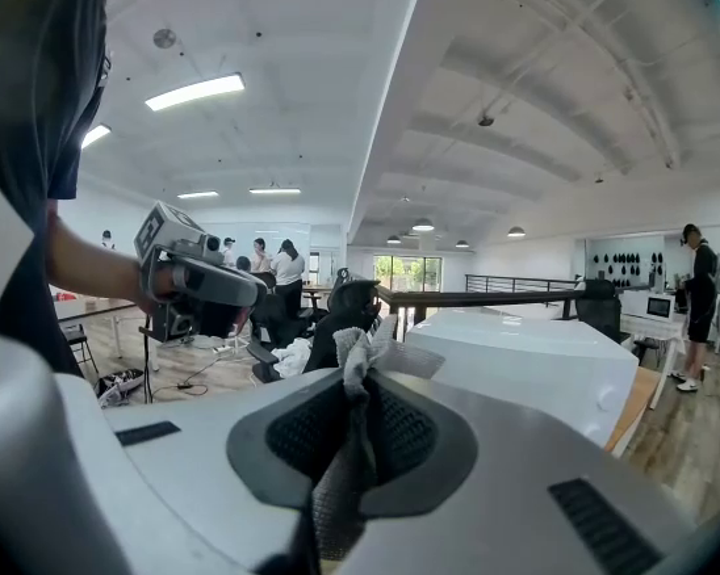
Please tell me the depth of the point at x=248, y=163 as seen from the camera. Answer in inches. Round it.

The point at x=248, y=163 sits 158 in from the camera.

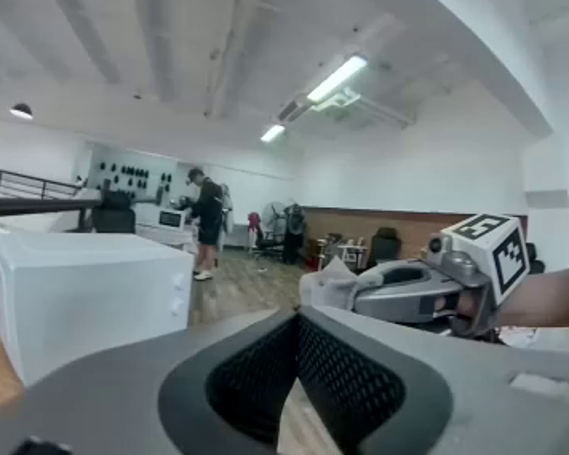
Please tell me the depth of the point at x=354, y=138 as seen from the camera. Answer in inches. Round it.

The point at x=354, y=138 sits 182 in from the camera.

